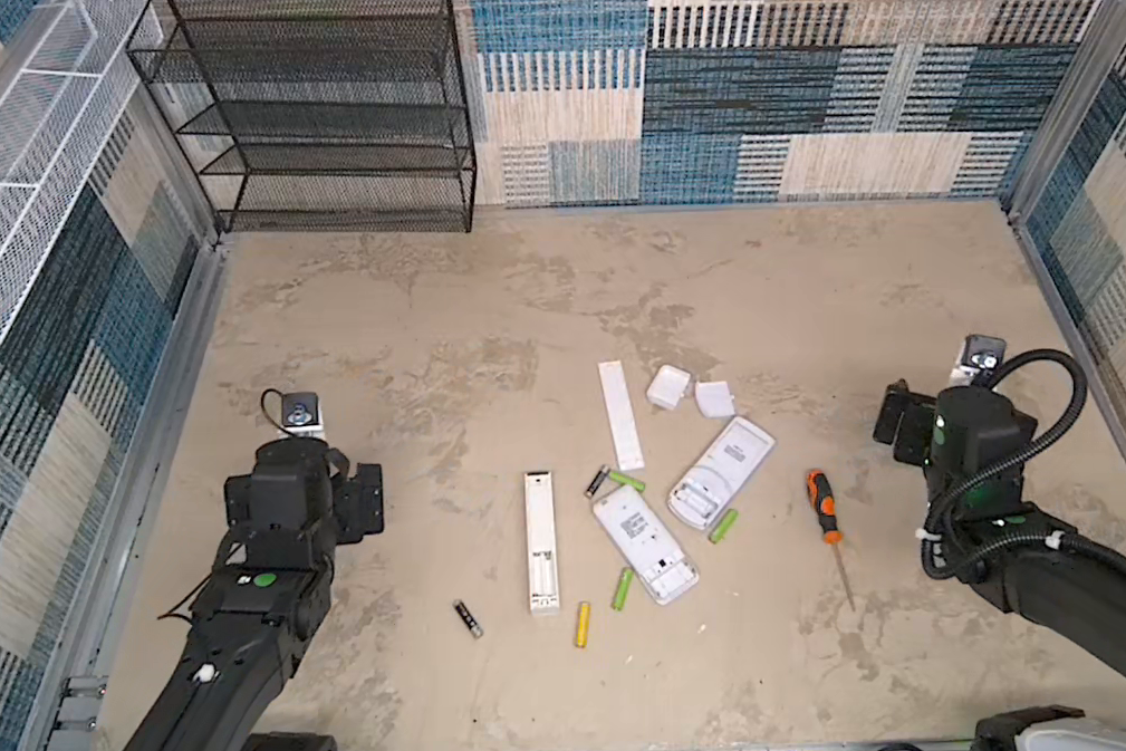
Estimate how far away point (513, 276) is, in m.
1.165
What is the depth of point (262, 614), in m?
0.585
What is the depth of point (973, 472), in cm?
68.7
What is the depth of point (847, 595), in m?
0.884
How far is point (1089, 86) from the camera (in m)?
1.111
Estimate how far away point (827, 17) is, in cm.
106.0
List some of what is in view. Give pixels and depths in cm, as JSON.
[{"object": "long white battery cover", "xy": [615, 383], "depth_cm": 105.2}, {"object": "black wire mesh shelf", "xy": [288, 103], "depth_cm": 112.2}]
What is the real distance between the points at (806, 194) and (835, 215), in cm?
6.7
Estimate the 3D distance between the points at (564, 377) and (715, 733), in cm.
43.3
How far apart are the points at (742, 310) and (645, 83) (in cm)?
33.0
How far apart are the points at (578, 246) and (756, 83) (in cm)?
32.8
